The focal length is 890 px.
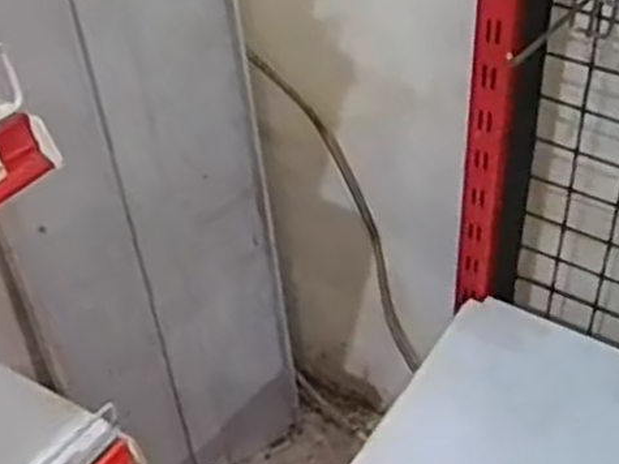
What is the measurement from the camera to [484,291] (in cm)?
98.3

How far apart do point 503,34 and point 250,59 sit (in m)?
0.389

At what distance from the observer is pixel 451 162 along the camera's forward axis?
1.070m

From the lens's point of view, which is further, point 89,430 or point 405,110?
point 405,110

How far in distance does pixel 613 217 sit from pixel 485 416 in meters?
0.245

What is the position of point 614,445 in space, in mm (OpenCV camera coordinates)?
(293, 206, 832)

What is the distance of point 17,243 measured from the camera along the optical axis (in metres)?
1.074

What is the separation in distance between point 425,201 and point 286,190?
9.10 inches

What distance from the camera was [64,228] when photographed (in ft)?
3.598

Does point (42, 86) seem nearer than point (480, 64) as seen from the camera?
No

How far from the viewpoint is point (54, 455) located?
67.9 cm

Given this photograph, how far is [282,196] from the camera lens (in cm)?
129.6

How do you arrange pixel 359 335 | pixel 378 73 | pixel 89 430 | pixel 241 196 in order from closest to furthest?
1. pixel 89 430
2. pixel 378 73
3. pixel 241 196
4. pixel 359 335

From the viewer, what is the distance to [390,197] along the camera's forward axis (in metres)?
1.183

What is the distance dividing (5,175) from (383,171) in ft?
2.275

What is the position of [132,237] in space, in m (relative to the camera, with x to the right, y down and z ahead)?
(-0.215, 0.007, 1.146)

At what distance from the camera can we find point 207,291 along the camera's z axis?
123.1 cm

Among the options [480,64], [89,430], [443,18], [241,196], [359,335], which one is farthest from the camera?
[359,335]

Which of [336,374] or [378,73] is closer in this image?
[378,73]

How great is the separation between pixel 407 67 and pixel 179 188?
0.323 m

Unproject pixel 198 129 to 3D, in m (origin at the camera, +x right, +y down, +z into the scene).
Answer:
(-0.131, -0.123, 1.104)

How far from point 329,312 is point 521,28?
0.727m

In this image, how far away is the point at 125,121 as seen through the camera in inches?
41.85
